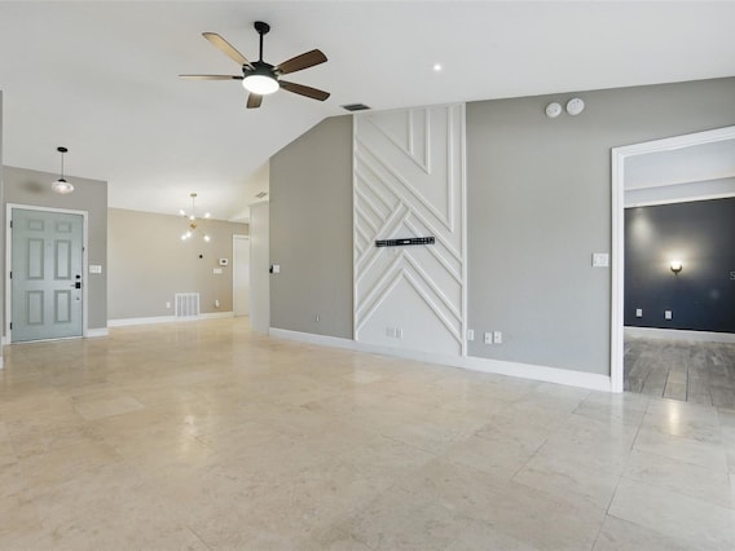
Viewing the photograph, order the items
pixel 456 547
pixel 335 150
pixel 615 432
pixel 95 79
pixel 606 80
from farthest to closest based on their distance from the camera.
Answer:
pixel 335 150, pixel 95 79, pixel 606 80, pixel 615 432, pixel 456 547

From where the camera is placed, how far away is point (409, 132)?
5273mm

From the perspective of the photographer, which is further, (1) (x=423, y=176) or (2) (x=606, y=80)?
(1) (x=423, y=176)

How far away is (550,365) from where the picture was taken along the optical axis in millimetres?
4218

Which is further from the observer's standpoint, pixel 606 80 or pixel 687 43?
pixel 606 80

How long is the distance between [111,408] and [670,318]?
27.0 feet

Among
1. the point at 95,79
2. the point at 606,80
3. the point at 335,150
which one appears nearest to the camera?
the point at 606,80

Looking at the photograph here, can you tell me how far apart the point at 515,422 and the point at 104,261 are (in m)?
7.46

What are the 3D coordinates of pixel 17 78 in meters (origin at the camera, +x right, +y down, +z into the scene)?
(-3.79, -2.14, 4.20)

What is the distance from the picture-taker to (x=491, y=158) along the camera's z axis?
15.1ft

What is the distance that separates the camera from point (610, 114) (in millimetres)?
3882

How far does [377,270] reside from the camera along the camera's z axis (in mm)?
5631

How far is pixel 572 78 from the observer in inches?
146

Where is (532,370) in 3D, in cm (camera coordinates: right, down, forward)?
(180, 104, 431)

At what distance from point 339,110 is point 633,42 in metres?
3.55

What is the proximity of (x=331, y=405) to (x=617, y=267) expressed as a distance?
3016mm

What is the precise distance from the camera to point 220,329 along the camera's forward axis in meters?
8.22

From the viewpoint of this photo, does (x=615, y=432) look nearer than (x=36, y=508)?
No

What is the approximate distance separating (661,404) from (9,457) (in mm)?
4933

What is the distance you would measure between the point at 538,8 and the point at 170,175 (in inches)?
261

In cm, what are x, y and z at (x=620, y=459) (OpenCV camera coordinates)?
(157, 114, 246)

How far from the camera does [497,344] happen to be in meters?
4.56

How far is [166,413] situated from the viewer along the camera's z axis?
125 inches
